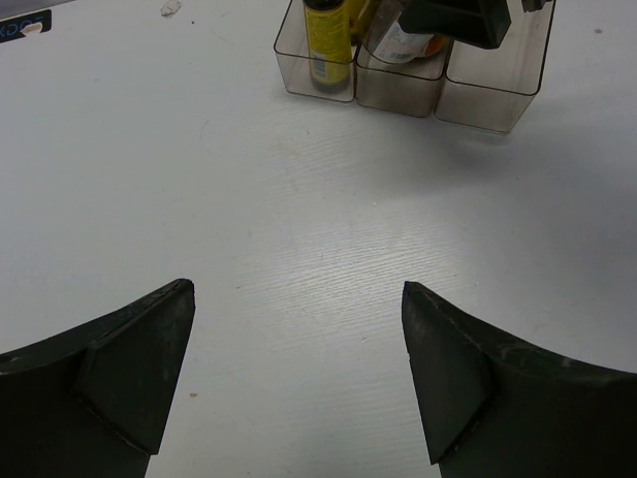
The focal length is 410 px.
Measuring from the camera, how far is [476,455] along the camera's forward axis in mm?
81

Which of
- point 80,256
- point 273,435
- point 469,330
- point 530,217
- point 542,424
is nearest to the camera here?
point 542,424

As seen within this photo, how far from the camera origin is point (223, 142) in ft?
1.387

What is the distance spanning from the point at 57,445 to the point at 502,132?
0.420m

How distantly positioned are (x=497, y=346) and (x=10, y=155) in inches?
21.24

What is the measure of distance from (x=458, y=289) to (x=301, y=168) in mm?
187

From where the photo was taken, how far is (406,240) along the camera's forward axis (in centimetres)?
37.4

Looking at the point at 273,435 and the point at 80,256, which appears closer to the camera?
the point at 273,435

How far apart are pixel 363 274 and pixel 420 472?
0.546 ft

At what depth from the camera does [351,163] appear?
1.318 feet

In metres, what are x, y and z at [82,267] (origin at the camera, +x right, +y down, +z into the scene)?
(-0.236, 0.029, 0.397)

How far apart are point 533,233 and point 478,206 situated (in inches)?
2.06

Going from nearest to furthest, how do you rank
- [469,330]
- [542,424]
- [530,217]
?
[542,424]
[469,330]
[530,217]

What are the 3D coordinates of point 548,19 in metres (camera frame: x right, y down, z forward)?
(0.206, -0.197, 0.366)

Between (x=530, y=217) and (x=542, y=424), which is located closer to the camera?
(x=542, y=424)

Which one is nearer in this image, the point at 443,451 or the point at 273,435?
the point at 443,451

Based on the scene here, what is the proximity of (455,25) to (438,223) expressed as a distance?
0.168 m

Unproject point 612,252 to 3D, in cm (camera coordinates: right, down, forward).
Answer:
(25.5, 1.2, 35.3)

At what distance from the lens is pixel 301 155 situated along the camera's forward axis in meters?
0.409

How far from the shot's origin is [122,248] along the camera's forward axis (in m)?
0.399

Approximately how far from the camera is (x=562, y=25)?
16.68 inches

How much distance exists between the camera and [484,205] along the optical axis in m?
0.376

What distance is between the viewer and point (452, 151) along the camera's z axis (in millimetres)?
395
